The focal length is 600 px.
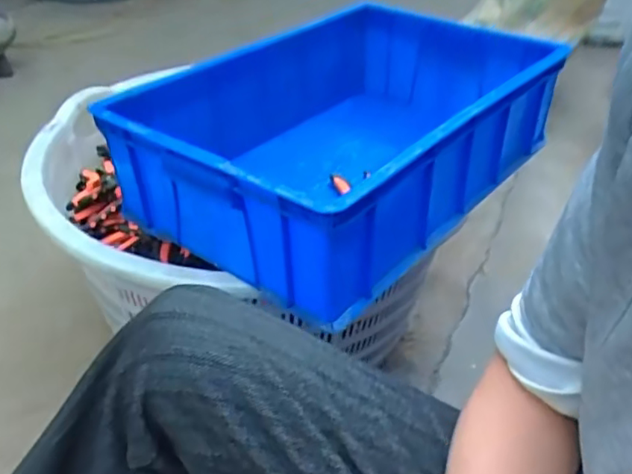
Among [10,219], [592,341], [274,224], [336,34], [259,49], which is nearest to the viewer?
[592,341]

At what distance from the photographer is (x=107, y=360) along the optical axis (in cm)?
46.0

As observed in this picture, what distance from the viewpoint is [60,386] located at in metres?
0.878

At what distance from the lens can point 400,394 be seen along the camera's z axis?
1.441ft

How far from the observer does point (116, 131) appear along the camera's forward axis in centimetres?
63.0

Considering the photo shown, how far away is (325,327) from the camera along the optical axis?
0.570m

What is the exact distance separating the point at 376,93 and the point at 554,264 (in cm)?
67.1

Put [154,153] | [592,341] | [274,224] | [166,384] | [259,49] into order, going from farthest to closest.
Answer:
[259,49], [154,153], [274,224], [166,384], [592,341]

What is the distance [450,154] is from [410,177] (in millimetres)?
81

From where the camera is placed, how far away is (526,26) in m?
1.593

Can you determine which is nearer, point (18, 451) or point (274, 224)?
point (274, 224)

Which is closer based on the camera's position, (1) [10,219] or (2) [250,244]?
(2) [250,244]

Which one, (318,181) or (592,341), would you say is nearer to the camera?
(592,341)

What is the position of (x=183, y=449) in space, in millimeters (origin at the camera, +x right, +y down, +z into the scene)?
(-94, 151, 431)

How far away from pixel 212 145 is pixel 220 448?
517 mm

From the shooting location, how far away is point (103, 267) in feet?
2.156

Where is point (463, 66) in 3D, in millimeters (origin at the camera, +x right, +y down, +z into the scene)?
(230, -266, 925)

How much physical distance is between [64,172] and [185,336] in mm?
580

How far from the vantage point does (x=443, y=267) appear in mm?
1143

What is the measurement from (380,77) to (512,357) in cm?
67.0

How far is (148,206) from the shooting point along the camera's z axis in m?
0.682

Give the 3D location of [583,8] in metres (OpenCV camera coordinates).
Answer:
(0.715, -0.610, 1.577)

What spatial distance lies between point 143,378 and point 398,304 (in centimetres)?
47.7
